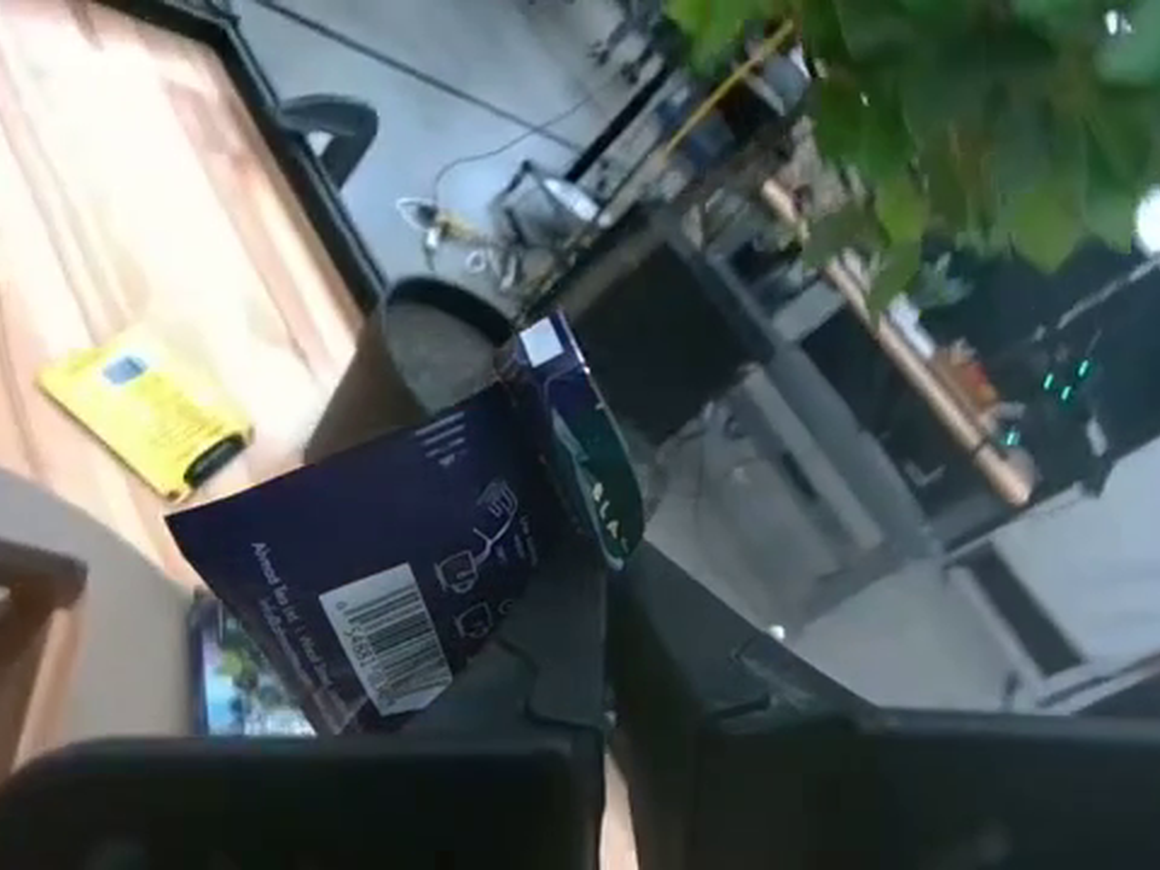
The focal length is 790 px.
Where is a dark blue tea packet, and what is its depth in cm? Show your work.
Pixel: (368, 559)
Edges: (254, 637), (620, 445)
Size in the image = √((620 - 254)² + (637 - 445)²) = 413 px
Physical size ≈ 5.4 cm
Depth = focal length · physical size / size in the image = 790 · 5.4 / 413 = 10.3 cm
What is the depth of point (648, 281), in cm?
246.6
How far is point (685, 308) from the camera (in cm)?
247.2
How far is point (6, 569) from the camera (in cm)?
20.5
